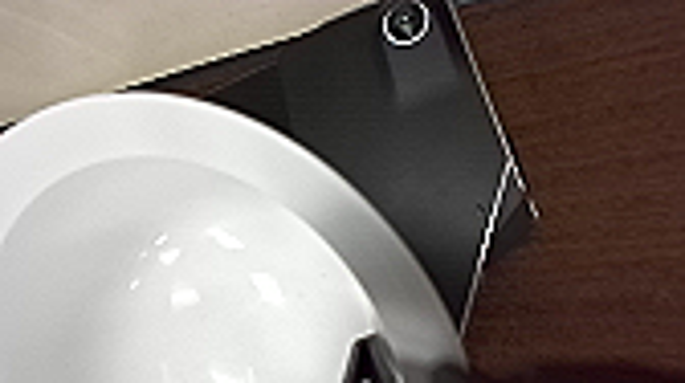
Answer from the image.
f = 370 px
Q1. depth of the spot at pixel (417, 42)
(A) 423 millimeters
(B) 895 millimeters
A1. (A) 423 millimeters

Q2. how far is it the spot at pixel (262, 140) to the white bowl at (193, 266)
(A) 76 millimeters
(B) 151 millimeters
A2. (A) 76 millimeters

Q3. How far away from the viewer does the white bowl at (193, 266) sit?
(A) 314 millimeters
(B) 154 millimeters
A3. (B) 154 millimeters

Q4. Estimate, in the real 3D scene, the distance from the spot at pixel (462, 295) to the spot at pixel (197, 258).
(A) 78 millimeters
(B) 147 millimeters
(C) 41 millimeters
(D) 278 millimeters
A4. (D) 278 millimeters

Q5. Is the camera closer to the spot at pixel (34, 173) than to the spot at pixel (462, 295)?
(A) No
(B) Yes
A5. (B) Yes

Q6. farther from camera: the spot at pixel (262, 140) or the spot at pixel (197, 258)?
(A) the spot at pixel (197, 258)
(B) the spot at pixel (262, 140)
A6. (A) the spot at pixel (197, 258)

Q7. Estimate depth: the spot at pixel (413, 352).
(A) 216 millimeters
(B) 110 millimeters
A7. (B) 110 millimeters

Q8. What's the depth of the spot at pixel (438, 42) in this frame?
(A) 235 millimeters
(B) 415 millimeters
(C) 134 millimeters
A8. (B) 415 millimeters

